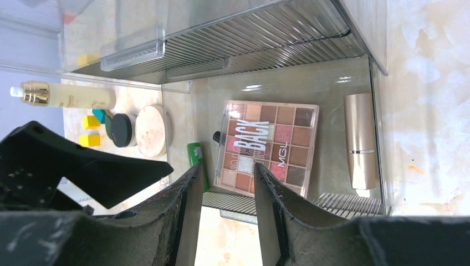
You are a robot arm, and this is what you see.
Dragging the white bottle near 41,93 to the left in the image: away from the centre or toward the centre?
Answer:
Away from the centre
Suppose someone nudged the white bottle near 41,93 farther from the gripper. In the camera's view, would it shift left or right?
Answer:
Left
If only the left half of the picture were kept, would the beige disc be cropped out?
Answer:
No
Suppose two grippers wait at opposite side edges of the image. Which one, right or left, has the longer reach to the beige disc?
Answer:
Right
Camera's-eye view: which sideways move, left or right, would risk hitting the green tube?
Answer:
Left
